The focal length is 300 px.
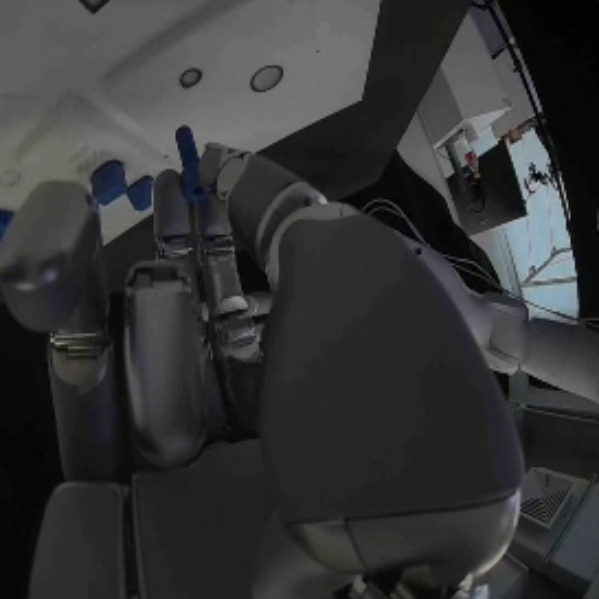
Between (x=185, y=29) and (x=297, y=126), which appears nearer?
(x=185, y=29)

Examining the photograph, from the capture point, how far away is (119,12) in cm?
8.3

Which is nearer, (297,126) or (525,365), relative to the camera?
(297,126)

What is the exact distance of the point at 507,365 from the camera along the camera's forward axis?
45.6 cm

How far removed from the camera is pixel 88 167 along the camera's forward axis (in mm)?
157

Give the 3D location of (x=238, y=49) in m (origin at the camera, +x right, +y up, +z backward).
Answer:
(-0.032, 0.106, -0.131)

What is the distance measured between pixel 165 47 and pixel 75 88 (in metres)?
0.049

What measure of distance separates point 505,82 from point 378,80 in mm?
2882

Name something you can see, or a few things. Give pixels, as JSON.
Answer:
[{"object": "small blue peg", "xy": [185, 156]}]

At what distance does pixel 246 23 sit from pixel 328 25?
0.059 metres

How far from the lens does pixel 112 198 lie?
0.557 feet

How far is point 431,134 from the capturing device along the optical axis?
1.514 m

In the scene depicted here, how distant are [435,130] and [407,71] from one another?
1523mm

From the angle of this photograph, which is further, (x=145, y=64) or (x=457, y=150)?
(x=457, y=150)

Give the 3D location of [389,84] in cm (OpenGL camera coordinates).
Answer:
(9.2, 16.9, -25.4)

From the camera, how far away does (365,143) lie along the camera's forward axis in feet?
1.280

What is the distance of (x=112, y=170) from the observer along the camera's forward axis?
0.536 ft

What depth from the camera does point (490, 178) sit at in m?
1.444
